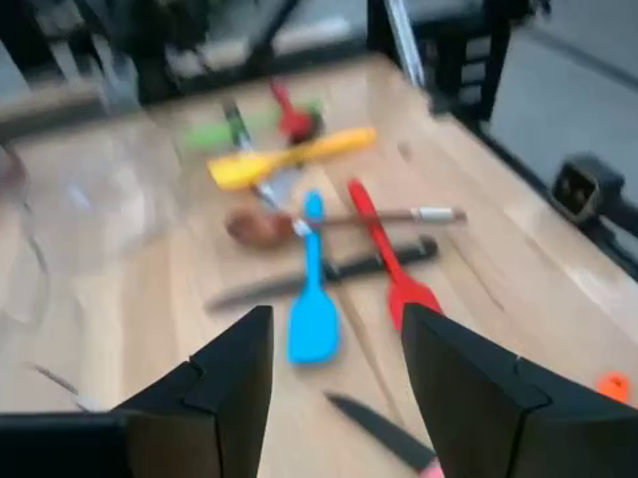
**Question:** camera to the blue spatula at (x=311, y=299) distance pls
[cm]
**Answer:** 35.3

**Question:** Which of the spot at pixel (x=460, y=144) and the spot at pixel (x=432, y=425) is the camera farther from?
**Answer:** spot at pixel (x=460, y=144)

**Question:** Between the spot at pixel (x=367, y=331) and the spot at pixel (x=459, y=202), which is further from where the shot was taken?
**Answer:** spot at pixel (x=459, y=202)

**Question:** How far is the spot at pixel (x=589, y=59) located from the spot at pixel (x=25, y=303)? [cm]
**Answer:** 283.7

**Question:** So how far away from us is the spot at pixel (x=25, y=303) in this picture? [cm]
**Answer:** 39.0

**Question:** I wonder if the spot at pixel (x=589, y=59) is further away from the camera than the spot at pixel (x=4, y=162). (yes/no)
**Answer:** yes

**Question:** Kindly provide the distance between the blue spatula at (x=311, y=299) and the spot at pixel (x=4, y=162). [cm]
**Answer:** 45.7

